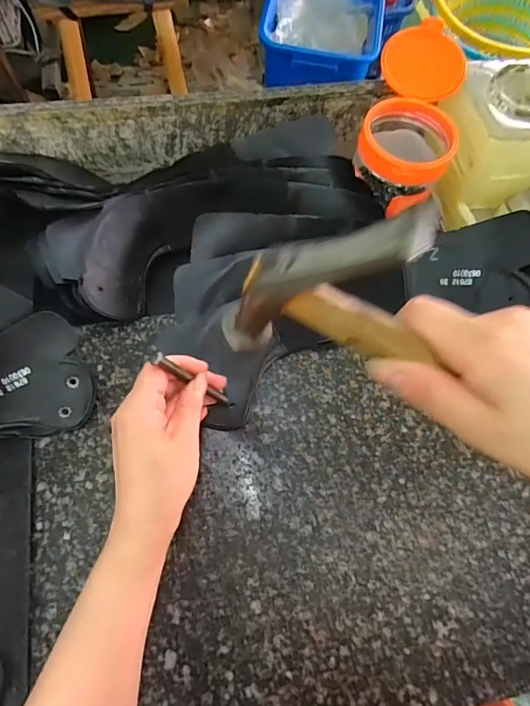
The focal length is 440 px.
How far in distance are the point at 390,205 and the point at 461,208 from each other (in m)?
0.08

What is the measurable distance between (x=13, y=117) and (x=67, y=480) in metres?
0.33

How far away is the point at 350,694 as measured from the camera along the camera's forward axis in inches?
12.17

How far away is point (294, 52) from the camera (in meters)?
1.10

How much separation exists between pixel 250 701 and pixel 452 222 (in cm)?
45.2

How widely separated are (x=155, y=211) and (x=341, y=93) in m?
0.23

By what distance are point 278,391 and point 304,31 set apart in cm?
136.7

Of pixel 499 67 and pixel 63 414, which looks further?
pixel 499 67

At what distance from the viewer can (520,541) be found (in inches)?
13.94

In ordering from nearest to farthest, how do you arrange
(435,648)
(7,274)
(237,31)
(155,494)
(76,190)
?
(155,494) < (435,648) < (76,190) < (7,274) < (237,31)

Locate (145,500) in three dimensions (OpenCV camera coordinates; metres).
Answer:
(-0.077, 0.095, 0.283)

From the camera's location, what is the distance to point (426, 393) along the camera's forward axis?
8.00 inches

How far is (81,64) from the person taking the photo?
3.847ft

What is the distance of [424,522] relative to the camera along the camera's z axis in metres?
0.36

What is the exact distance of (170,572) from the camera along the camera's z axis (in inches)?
13.03

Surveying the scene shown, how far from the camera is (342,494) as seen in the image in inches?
14.19

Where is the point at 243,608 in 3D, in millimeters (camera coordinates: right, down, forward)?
(-16, 189, 325)

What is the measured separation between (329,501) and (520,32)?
7.774 feet

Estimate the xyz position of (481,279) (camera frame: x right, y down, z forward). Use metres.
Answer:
(0.172, -0.058, 0.349)

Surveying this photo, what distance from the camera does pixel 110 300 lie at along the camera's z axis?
39.5 cm

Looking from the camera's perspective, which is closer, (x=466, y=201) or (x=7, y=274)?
(x=466, y=201)

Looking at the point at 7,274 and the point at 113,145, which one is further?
the point at 7,274

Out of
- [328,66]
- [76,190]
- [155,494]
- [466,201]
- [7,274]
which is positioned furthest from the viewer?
[328,66]
